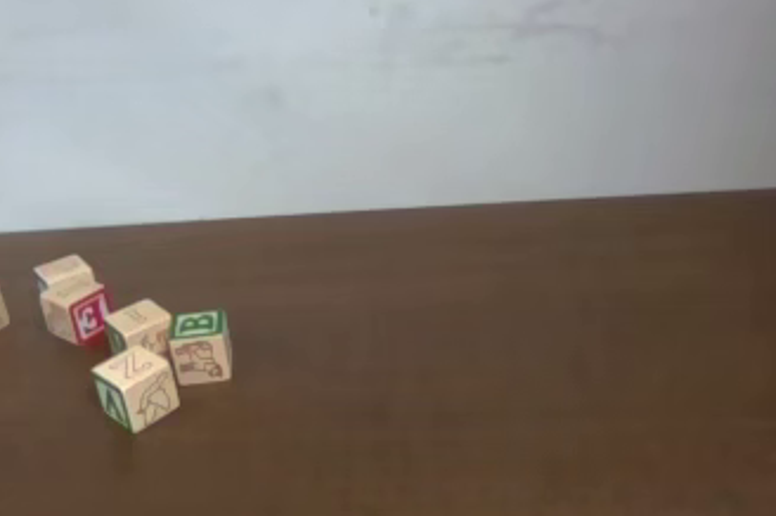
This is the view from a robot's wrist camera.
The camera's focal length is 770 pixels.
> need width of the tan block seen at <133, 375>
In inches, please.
Approx. 1.6 in
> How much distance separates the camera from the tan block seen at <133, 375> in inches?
Approx. 15.5 in
